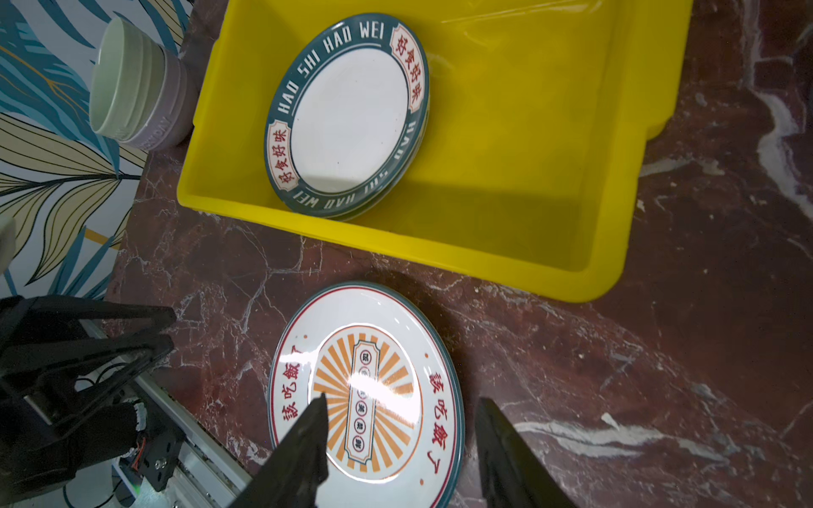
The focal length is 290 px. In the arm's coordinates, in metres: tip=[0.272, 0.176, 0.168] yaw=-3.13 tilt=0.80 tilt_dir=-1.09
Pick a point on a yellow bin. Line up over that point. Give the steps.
Yellow bin: pixel (509, 205)
Where the gripper would land: (476, 357)
Offset right in the picture: about 0.036 m
Offset up in the picture: about 0.113 m
Picture right, in the arm's axes = (cos(yaw), sin(yaw)) = (cos(-3.13), sin(-3.13)) = (-1.000, -0.012)
Picture up, in the arm's axes = (-sin(yaw), cos(yaw)) = (0.012, -1.000)
Move = offset right * picture right + offset up * picture up = 0.036 * (-1.000, -0.012) + 0.113 * (0.012, -1.000) = (-0.035, -0.113) m
Target = tip + move = (0.272, 0.176) + (-0.035, -0.113) = (0.237, 0.063) m
Distance to move = sqrt((-0.035)^2 + (-0.113)^2) = 0.118 m
Lined up before moving (within 0.02 m)? 0.118 >= 0.02, so no
